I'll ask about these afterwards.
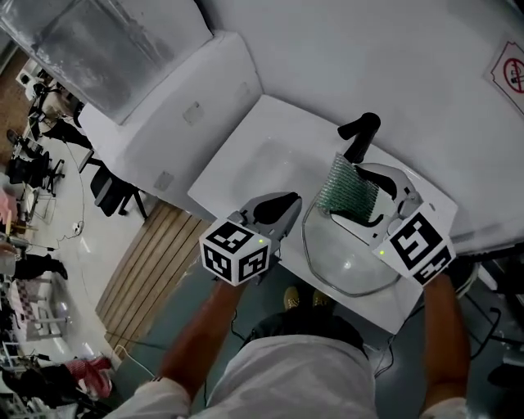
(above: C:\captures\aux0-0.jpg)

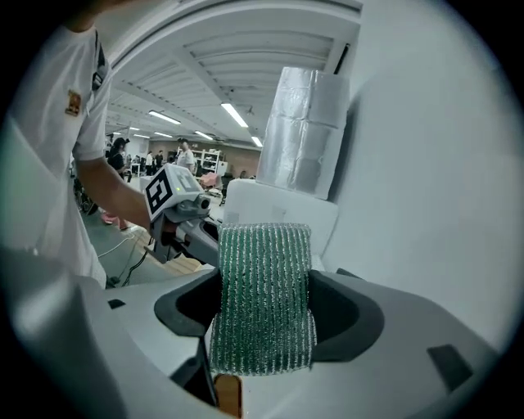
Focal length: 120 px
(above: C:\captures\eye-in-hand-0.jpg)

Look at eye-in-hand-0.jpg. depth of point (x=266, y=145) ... 54.2 cm
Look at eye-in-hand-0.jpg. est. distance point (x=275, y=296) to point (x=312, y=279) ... 2.9 cm
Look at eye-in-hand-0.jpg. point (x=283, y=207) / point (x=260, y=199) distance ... 10.4 cm
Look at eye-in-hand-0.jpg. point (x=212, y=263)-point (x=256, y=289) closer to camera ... point (x=256, y=289)
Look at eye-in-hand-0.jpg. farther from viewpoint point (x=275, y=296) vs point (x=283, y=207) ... point (x=283, y=207)
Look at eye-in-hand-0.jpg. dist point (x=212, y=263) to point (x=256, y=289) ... 10.0 cm
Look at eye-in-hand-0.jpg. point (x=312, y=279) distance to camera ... 7.5 cm
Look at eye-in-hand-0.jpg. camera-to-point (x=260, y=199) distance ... 53.5 cm
